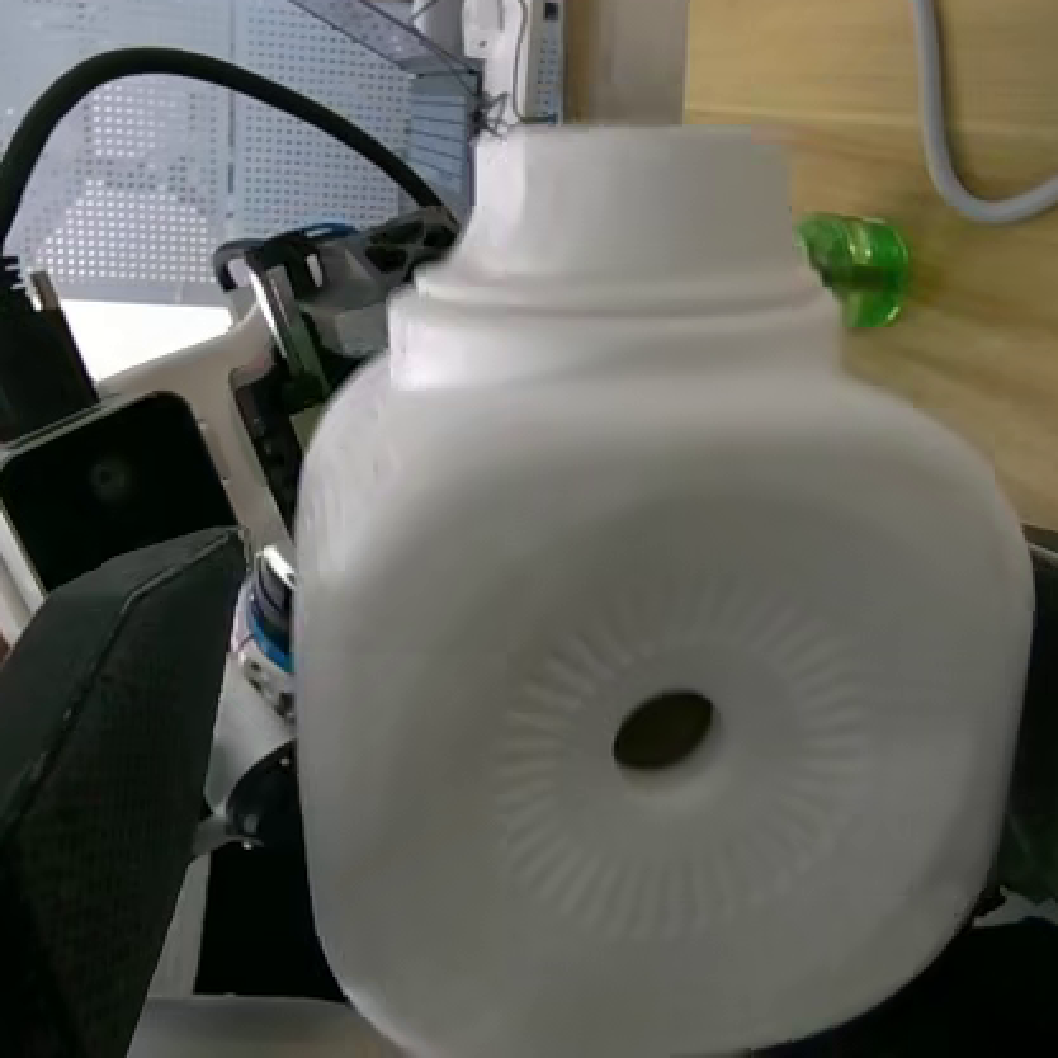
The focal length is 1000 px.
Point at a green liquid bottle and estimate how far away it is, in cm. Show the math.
Position in the image: (858, 252)
Opposite edges: (833, 213), (897, 317)
Apparent span = √((897 - 833)² + (317 - 213)²) = 122 px
Real span ≈ 4.4 cm
Distance = focal length · real span / apparent span = 1000 · 4.4 / 122 = 36.1 cm
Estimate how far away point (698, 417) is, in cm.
6.9
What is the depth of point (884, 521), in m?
0.072
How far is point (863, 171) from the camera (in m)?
0.377
